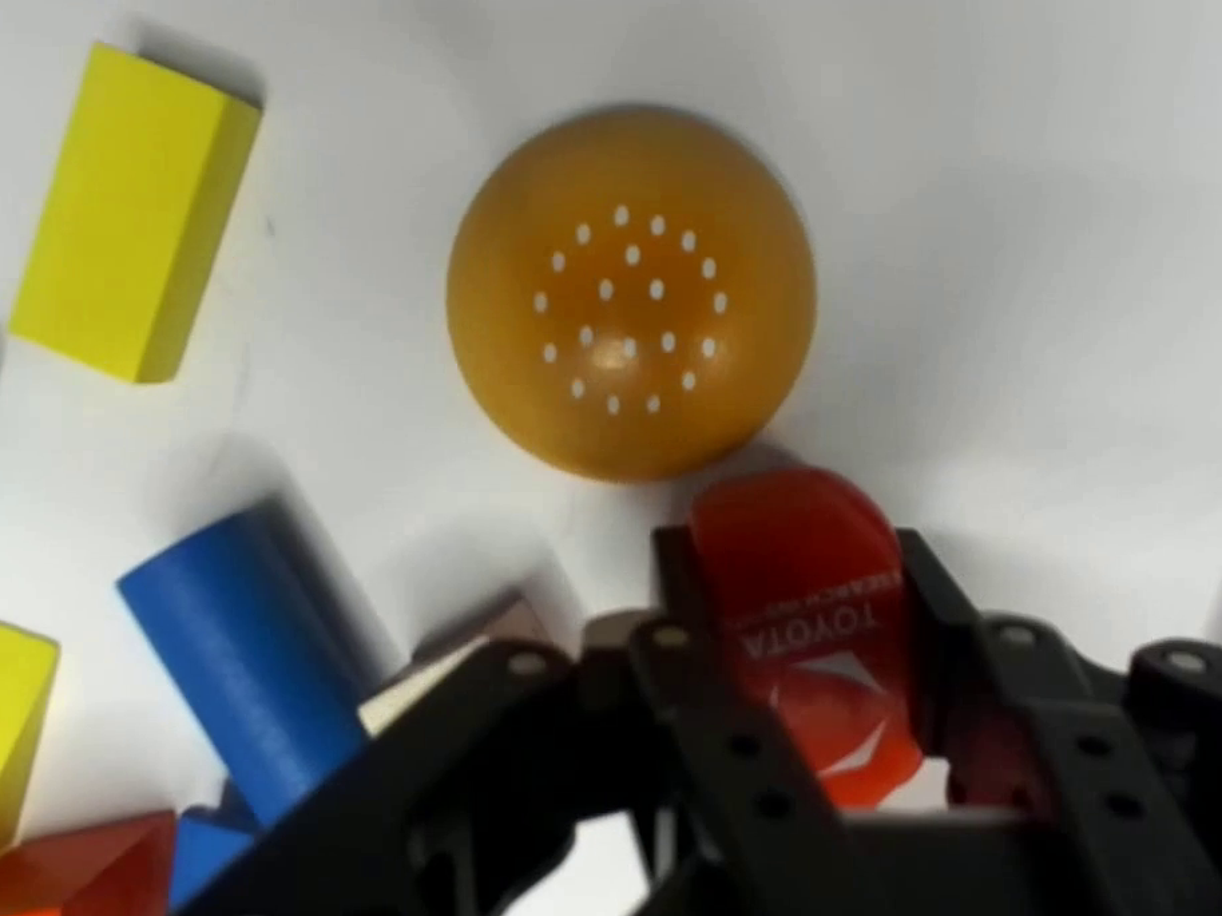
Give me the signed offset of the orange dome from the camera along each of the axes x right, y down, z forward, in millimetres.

(4, -37, 169)

